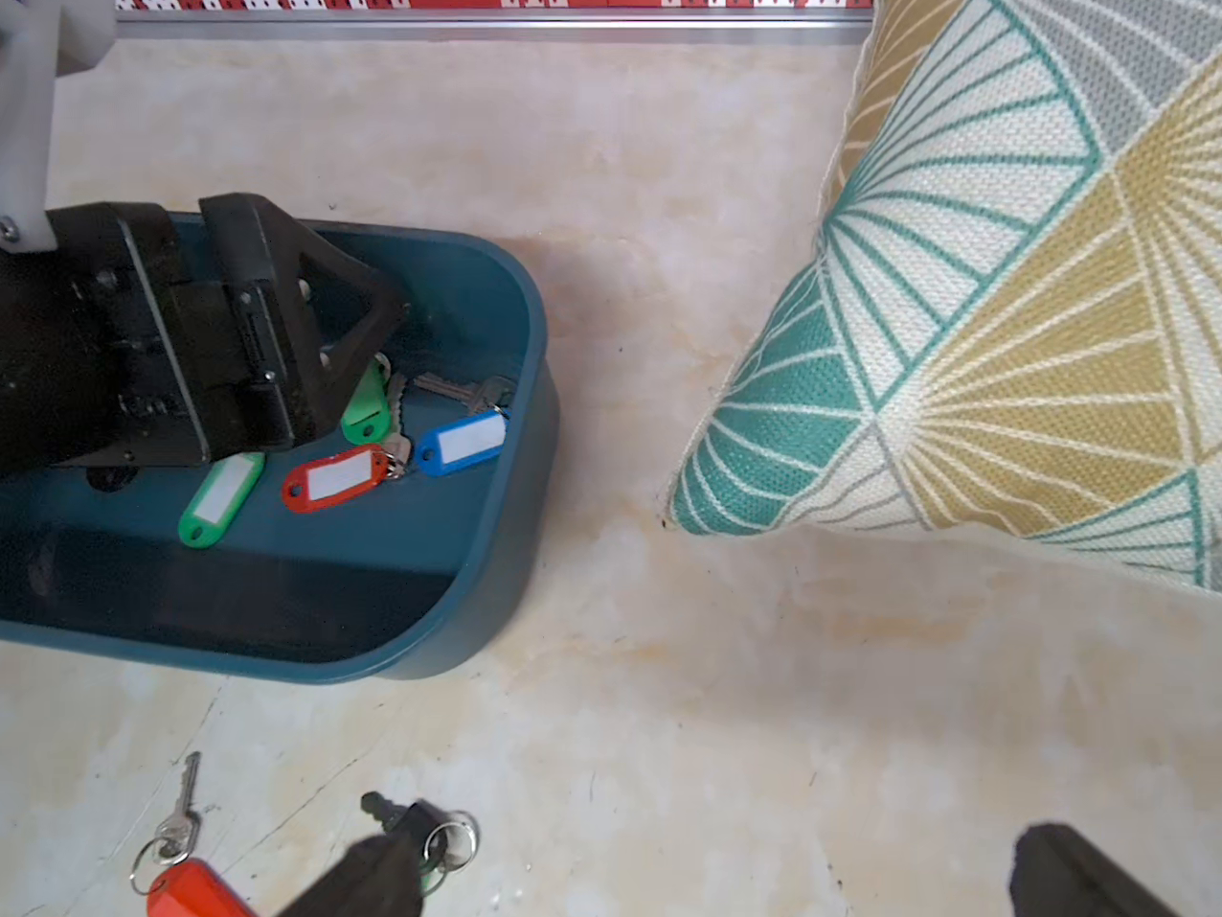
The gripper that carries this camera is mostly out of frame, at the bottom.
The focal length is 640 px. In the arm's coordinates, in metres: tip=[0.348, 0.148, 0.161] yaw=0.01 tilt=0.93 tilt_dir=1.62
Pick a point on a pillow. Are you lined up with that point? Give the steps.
Pillow: pixel (1197, 315)
Going straight down, the gripper lands at: (735, 872)
Gap right in the picture ≈ 0.113 m
Gap up in the picture ≈ 0.112 m
Picture right, in the arm's axes = (cos(yaw), sin(yaw)) = (cos(0.01), sin(0.01)) = (1.000, 0.010)
Picture up, in the arm's axes = (-sin(yaw), cos(yaw)) = (-0.010, 1.000)
Move = gap right × picture right + gap up × picture up = 0.113 × (1.000, 0.010) + 0.112 × (-0.010, 1.000) = (0.112, 0.113) m
Target = tip + move = (0.348, 0.148) + (0.112, 0.113) = (0.460, 0.261) m
Length of the move = √(0.112² + 0.113²) = 0.159 m
Lined up (within 0.02 m)? 0.159 ≥ 0.02, so no
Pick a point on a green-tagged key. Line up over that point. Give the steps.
Green-tagged key: pixel (201, 518)
Going straight down, the gripper lands at: (735, 872)
Gap right in the picture ≈ -0.234 m
Gap up in the picture ≈ 0.127 m
Picture right, in the arm's axes = (cos(yaw), sin(yaw)) = (cos(0.01), sin(0.01)) = (1.000, 0.010)
Picture up, in the arm's axes = (-sin(yaw), cos(yaw)) = (-0.010, 1.000)
Move = gap right × picture right + gap up × picture up = -0.234 × (1.000, 0.010) + 0.127 × (-0.010, 1.000) = (-0.235, 0.125) m
Target = tip + move = (0.348, 0.148) + (-0.235, 0.125) = (0.113, 0.273) m
Length of the move = √((-0.235)² + 0.125²) = 0.266 m
Already lined up (within 0.02 m)? 0.266 ≥ 0.02, so no
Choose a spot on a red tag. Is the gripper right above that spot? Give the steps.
Red tag: pixel (323, 483)
Going straight down, the gripper lands at: (735, 872)
Gap right in the picture ≈ -0.182 m
Gap up in the picture ≈ 0.142 m
Picture right, in the arm's axes = (cos(yaw), sin(yaw)) = (cos(0.01), sin(0.01)) = (1.000, 0.010)
Picture up, in the arm's axes = (-sin(yaw), cos(yaw)) = (-0.010, 1.000)
Move = gap right × picture right + gap up × picture up = -0.182 × (1.000, 0.010) + 0.142 × (-0.010, 1.000) = (-0.183, 0.140) m
Target = tip + move = (0.348, 0.148) + (-0.183, 0.140) = (0.165, 0.288) m
Length of the move = √((-0.183)² + 0.140²) = 0.230 m
Lined up (within 0.02 m)? 0.230 ≥ 0.02, so no
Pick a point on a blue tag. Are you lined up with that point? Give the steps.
Blue tag: pixel (469, 439)
Going straight down, the gripper lands at: (735, 872)
Gap right in the picture ≈ -0.118 m
Gap up in the picture ≈ 0.161 m
Picture right, in the arm's axes = (cos(yaw), sin(yaw)) = (cos(0.01), sin(0.01)) = (1.000, 0.010)
Picture up, in the arm's axes = (-sin(yaw), cos(yaw)) = (-0.010, 1.000)
Move = gap right × picture right + gap up × picture up = -0.118 × (1.000, 0.010) + 0.161 × (-0.010, 1.000) = (-0.120, 0.160) m
Target = tip + move = (0.348, 0.148) + (-0.120, 0.160) = (0.228, 0.308) m
Length of the move = √((-0.120)² + 0.160²) = 0.200 m
Lined up (within 0.02 m)? 0.200 ≥ 0.02, so no
